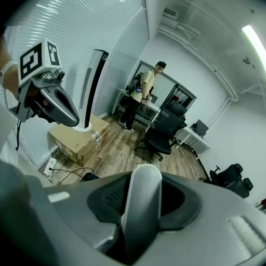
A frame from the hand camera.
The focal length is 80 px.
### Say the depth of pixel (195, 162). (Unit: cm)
234.9 centimetres.

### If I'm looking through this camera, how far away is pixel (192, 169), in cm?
193.6 centimetres.

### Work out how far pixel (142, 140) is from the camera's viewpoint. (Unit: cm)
195.0 centimetres.

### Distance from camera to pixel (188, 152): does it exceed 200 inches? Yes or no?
No.

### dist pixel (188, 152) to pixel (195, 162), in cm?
54.3 centimetres.

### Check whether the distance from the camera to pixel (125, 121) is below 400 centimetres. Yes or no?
Yes.

